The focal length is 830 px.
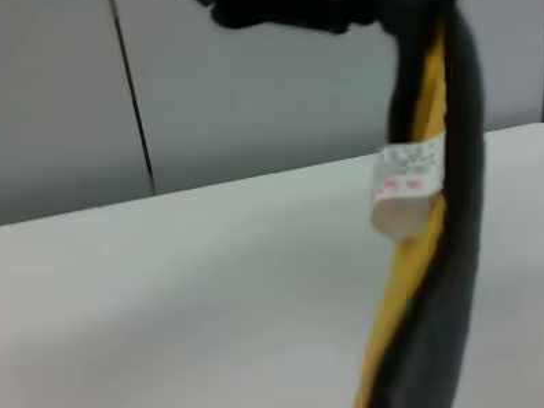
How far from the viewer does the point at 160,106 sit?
729 mm

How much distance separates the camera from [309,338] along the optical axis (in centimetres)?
57.7

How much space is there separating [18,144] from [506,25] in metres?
0.447

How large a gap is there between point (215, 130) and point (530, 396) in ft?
1.202

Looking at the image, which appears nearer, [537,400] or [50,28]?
[537,400]

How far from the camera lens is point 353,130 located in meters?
0.788

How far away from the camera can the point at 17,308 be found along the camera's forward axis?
0.624 meters

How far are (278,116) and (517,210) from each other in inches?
8.89

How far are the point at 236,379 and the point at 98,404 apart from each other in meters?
0.089

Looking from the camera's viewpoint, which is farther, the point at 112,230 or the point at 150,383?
the point at 112,230

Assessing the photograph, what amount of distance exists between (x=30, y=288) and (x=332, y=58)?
0.323m

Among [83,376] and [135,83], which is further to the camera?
[135,83]

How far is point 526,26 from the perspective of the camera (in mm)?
765

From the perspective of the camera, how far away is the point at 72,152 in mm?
736

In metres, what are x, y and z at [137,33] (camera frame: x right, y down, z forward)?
(-0.111, -0.141, 0.689)

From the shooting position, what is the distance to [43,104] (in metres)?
0.706

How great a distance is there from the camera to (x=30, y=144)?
0.724 m

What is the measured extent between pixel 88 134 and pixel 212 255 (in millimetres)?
166

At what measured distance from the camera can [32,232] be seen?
0.706 meters

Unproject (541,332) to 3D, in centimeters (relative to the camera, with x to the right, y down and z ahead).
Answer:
(18.3, 8.7, 56.7)

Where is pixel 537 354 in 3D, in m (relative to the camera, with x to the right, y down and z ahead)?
(0.174, 0.099, 0.550)
